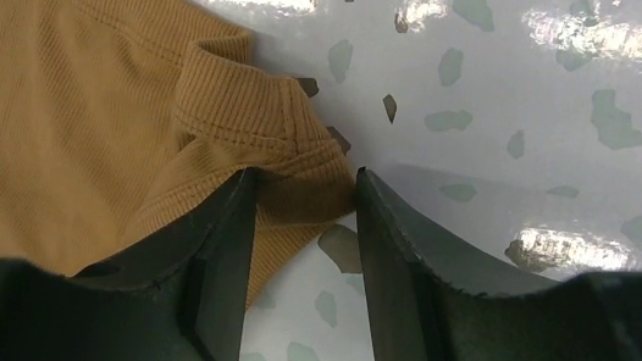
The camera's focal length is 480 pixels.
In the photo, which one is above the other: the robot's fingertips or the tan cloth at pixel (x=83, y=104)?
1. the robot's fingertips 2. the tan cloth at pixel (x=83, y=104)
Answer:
2.
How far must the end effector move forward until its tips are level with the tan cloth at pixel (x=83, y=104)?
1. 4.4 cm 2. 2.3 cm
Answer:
1.
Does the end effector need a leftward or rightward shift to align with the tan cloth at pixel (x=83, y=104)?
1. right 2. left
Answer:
2.
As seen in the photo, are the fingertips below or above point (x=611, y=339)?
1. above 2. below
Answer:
1.
